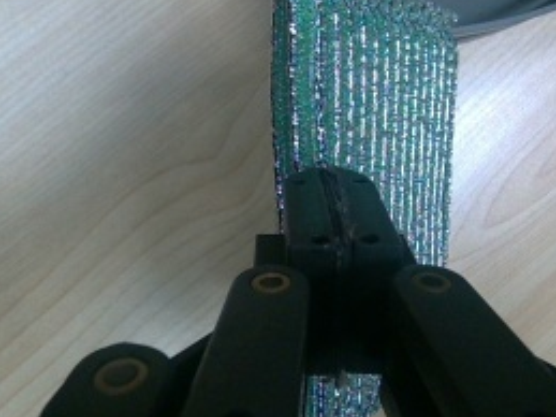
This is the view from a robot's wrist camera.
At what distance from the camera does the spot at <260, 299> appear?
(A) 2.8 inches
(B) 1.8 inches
A
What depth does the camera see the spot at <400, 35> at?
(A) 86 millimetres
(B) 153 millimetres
B
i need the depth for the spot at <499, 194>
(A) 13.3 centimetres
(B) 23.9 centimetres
B
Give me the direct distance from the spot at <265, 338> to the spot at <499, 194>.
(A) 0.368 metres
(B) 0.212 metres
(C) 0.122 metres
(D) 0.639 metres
B
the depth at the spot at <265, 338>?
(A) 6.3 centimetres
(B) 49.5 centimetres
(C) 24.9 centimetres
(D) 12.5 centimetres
A
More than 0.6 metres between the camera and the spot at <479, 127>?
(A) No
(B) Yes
A
